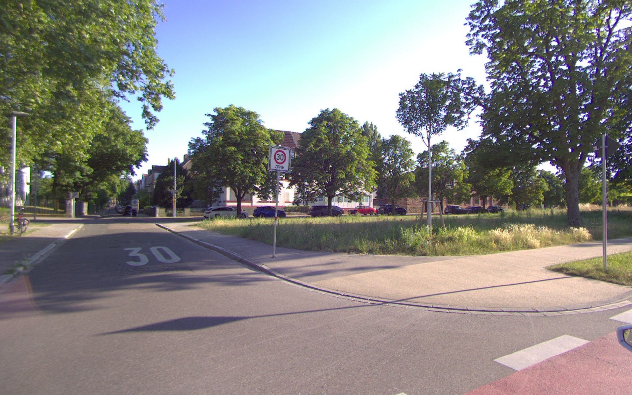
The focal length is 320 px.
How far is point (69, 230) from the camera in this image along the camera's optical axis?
17.2 metres

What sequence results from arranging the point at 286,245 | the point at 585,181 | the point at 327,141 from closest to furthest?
the point at 286,245 < the point at 327,141 < the point at 585,181

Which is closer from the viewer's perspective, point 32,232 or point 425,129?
point 425,129

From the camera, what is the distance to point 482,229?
12.4 meters

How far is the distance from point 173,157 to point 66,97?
39099mm

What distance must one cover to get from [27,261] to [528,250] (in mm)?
13954

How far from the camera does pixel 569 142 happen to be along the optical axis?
16070 mm

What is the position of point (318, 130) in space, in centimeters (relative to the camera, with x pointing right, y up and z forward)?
(5, 726, 3537)

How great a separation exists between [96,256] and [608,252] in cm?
1437

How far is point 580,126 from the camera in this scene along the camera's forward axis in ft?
52.7

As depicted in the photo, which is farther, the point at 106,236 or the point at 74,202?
the point at 74,202

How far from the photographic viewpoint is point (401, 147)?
42.4 meters

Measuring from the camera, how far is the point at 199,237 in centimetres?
1370

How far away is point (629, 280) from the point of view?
20.9ft

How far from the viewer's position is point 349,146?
3785 centimetres

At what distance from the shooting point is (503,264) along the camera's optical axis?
24.9ft

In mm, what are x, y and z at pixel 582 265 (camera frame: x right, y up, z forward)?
(5899, -1403, 7234)

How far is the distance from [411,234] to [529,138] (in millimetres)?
13602

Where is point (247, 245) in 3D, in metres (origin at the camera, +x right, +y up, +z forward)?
(-2.35, -1.45, 10.71)

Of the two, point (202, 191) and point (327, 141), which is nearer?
point (202, 191)

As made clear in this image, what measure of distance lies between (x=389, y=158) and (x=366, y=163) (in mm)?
5553

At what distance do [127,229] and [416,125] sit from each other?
49.2ft

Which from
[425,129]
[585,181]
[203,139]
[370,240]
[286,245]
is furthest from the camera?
[585,181]
